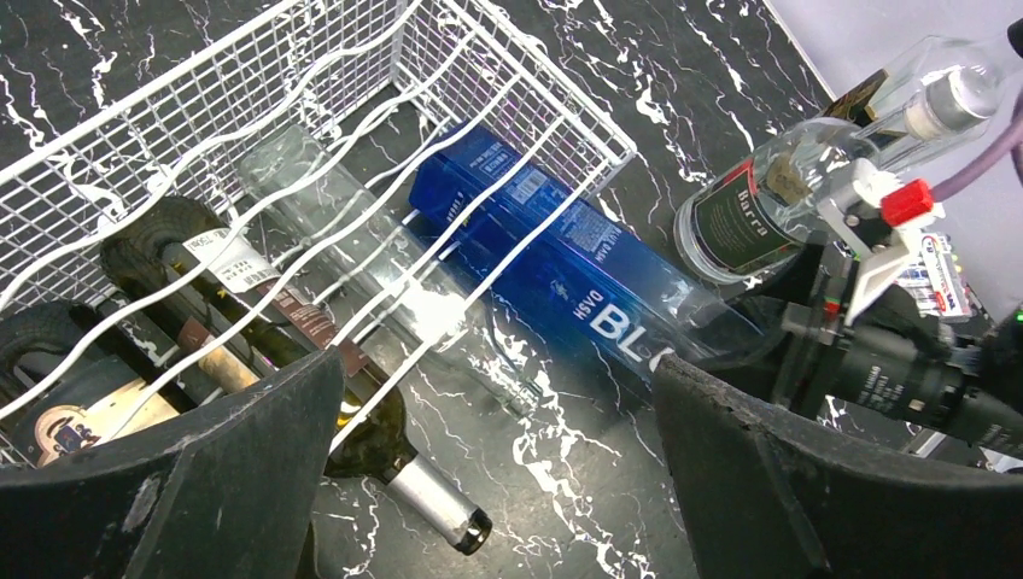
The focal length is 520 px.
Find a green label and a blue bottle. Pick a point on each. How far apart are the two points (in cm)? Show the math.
Green label: at (740, 240), depth ≈ 41.7 cm
Blue bottle: at (591, 284), depth ≈ 34.8 cm
Gap across the image ≈ 13.7 cm
Depth gap = 41.7 - 34.8 = 6.9 cm
Distance = sqrt(gap across the image^2 + depth gap^2) = sqrt(13.7^2 + 6.9^2) = 15.3 cm
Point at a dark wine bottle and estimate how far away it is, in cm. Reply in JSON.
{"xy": [72, 416], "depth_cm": 26.6}
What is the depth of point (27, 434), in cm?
26.4
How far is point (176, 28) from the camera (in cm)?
41.9
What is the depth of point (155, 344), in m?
0.354
